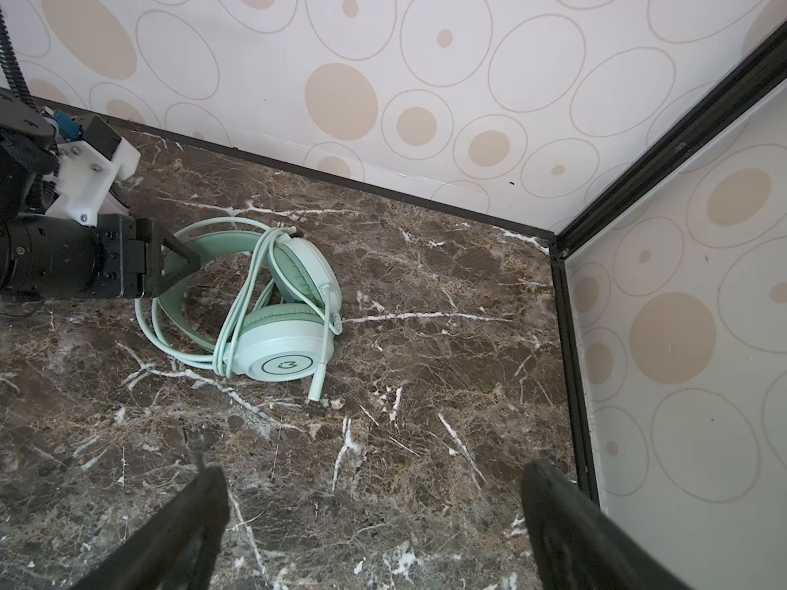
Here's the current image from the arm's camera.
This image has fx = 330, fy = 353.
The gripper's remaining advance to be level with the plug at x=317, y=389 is 21 centimeters.
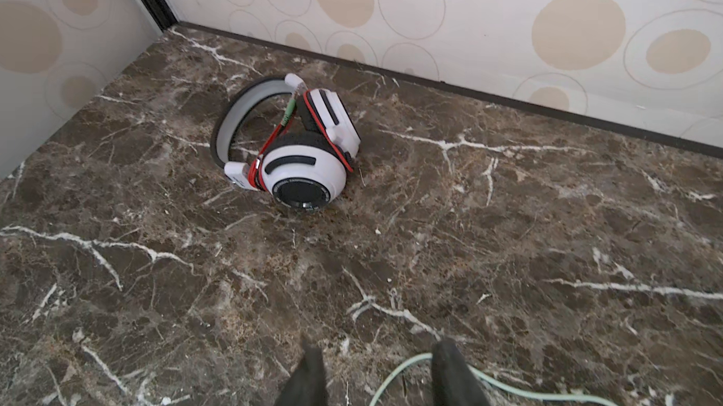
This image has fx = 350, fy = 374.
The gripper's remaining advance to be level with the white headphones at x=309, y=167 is 28 centimeters.
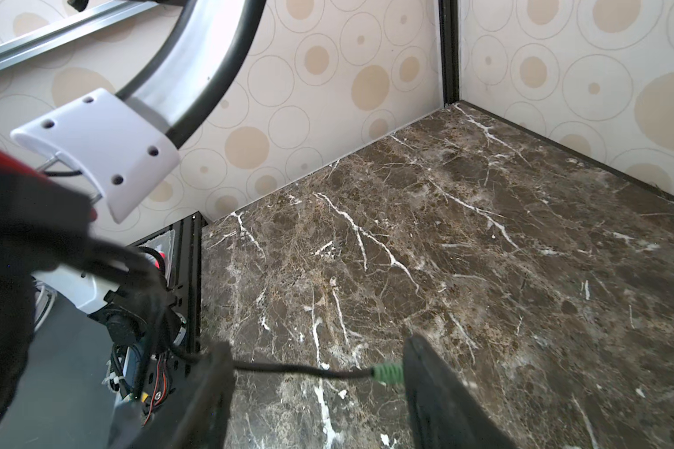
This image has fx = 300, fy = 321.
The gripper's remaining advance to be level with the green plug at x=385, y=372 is 17 centimeters.
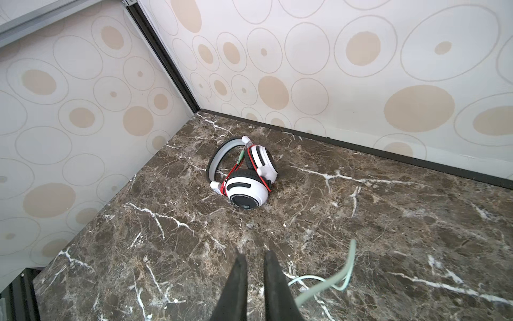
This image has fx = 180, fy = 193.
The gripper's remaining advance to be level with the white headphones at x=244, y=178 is 26 centimeters.
